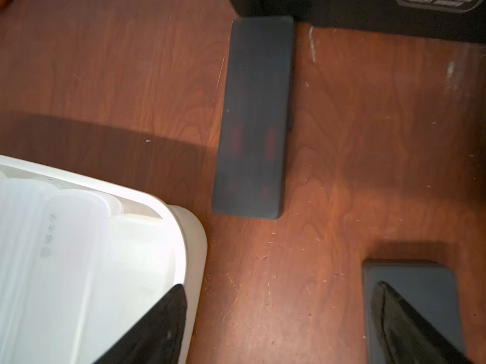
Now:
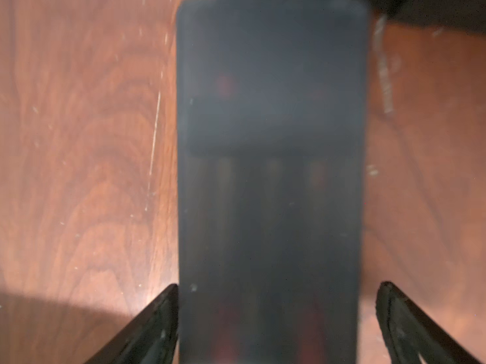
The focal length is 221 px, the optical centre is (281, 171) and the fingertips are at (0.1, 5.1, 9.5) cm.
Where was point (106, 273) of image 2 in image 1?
[194, 127]
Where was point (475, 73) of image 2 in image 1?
[350, 44]
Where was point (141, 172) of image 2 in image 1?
[213, 87]
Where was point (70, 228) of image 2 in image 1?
[183, 109]
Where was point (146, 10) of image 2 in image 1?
[222, 28]
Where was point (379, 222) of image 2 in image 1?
[308, 104]
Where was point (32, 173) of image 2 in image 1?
[172, 88]
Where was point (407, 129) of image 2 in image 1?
[322, 67]
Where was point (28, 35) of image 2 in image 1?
[179, 39]
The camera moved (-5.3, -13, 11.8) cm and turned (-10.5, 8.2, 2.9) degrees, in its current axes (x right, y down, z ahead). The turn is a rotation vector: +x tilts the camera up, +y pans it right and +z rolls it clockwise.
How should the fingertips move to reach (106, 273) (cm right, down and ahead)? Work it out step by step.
Same point in image 1: (194, 127)
Lens distortion: small
With the camera's turn undone = (194, 127) rotated by (10.5, -8.2, -2.9) degrees = (145, 84)
Disparity in y = 84 - 273 = -189 px
Pixels from centre = 84 - 171 = -87 px
Depth = (focal length · move down - pixels from centre · move ahead) / disparity = (221 · (-13) - (-87) · 11.8) / (-189) = (-2873 - (-1026.6)) / (-189) = -1846.4 / (-189) = 9.8 cm
Right of the camera ≈ -7.7 cm
Down from the camera ≈ 4.2 cm
Offset = (right, down, depth) - fingertips = (-7.7, 4.2, 9.8) - (0.1, 5.1, 9.5) = (-7.8, -0.9, 0.3) cm
If I closed now, would that point be between the fingertips? no
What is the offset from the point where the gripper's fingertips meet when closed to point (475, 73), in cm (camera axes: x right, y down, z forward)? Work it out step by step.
Same point in image 1: (350, 44)
Lens distortion: small
With the camera's turn undone = (350, 44) rotated by (10.5, -8.2, -2.9) degrees = (315, -14)
Disparity in x = 315 - 475 = -160 px
Pixels from centre = 315 - 281 = 34 px
Depth = (focal length · move right - pixels from centre · move ahead) / disparity = (221 · (-5.3) - 34 · 11.8) / (-160) = (-1171.3 - 401.2) / (-160) = -1572.5 / (-160) = 9.8 cm
Right of the camera ≈ 8.7 cm
Down from the camera ≈ -4.1 cm
Offset = (right, down, depth) - fingertips = (8.7, -4.1, 9.8) - (0.1, 5.1, 9.5) = (8.6, -9.2, 0.3) cm
If I closed now, would that point be between the fingertips? no
